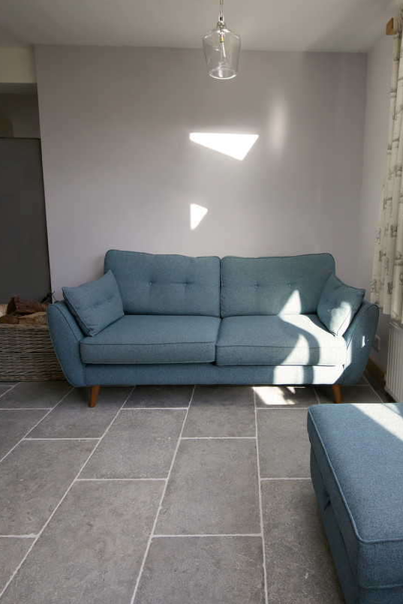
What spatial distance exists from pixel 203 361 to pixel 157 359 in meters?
0.27

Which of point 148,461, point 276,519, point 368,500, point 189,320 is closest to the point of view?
point 368,500

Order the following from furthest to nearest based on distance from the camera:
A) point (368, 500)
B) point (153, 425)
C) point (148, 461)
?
point (153, 425)
point (148, 461)
point (368, 500)

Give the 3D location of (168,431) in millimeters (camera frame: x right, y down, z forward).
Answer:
(-177, 696, 2339)

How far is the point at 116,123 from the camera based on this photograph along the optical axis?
3.45 metres

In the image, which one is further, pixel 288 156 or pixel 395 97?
pixel 288 156

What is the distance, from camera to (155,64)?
3.37 metres

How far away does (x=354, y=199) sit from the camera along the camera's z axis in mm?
3447

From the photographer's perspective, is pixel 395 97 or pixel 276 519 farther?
pixel 395 97

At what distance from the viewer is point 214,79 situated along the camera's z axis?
3.39 metres

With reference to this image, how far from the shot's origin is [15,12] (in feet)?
9.51

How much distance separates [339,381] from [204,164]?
6.35 ft

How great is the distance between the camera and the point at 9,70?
138 inches

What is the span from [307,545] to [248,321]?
1.66 m

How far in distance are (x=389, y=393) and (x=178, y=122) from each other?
8.06ft

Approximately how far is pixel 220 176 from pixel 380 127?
118cm

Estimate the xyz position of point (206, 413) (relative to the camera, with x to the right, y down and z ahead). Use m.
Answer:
(0.03, 0.65, 2.54)

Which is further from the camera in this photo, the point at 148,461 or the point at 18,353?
the point at 18,353

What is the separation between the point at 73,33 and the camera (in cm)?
318

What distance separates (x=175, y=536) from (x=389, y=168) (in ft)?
7.20

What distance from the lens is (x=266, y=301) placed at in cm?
319

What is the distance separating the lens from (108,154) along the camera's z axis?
3481mm

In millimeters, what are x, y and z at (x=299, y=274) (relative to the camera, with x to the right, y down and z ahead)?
(718, -201, 3219)
